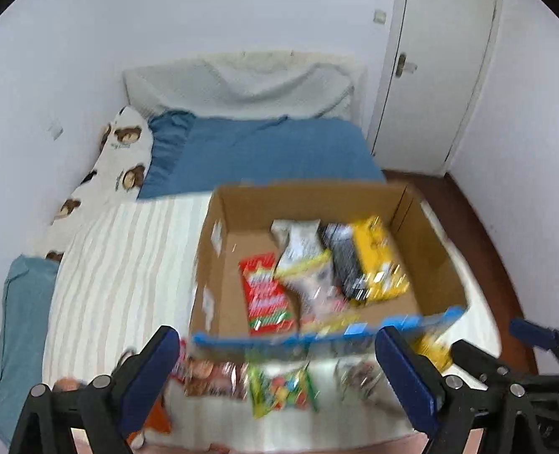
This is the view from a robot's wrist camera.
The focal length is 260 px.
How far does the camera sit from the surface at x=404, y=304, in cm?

35.3 cm

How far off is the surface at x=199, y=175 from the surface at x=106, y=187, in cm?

43.1 cm

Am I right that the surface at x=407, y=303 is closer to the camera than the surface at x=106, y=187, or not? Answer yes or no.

Yes

